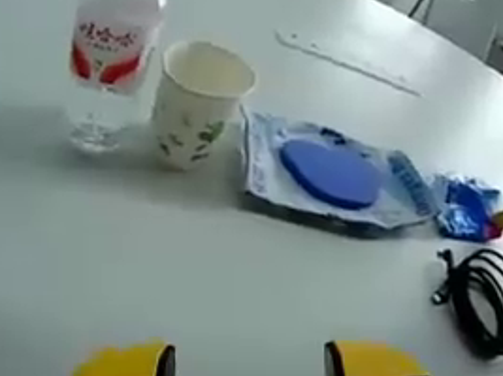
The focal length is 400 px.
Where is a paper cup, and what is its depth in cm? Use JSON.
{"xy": [208, 79], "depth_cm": 29.9}
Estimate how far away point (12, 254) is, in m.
0.198
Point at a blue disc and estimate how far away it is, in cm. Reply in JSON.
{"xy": [338, 175], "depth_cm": 35.7}
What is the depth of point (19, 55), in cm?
31.3
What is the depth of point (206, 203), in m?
0.289
